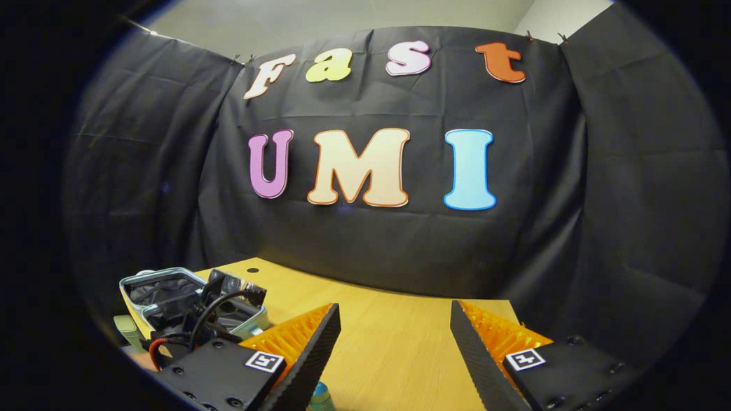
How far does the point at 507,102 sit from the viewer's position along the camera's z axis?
65.0cm

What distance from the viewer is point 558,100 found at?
21.88 inches

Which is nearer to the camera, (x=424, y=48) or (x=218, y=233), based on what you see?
(x=424, y=48)

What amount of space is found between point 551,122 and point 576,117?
5.84 inches

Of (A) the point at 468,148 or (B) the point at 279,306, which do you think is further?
(A) the point at 468,148

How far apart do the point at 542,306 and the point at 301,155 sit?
1.225 m

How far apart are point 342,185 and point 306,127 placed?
33.9 centimetres

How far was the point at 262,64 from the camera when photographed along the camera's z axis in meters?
1.065

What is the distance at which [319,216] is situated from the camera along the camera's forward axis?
2.849 feet

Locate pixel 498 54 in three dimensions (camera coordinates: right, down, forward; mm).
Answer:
(548, -768, 649)

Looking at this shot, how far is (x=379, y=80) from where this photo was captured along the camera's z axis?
2.685 feet

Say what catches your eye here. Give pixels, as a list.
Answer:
- suitcase [180, 298]
- bottle [322, 399]

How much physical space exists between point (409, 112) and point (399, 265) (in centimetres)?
64.5

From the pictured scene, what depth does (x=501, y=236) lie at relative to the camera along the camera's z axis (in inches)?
26.04

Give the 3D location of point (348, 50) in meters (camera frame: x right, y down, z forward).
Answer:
(-0.119, -0.868, 0.871)

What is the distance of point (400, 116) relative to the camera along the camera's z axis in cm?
78.6

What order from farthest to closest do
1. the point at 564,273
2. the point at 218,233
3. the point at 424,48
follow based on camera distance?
the point at 218,233, the point at 424,48, the point at 564,273

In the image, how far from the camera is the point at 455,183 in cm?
71.6
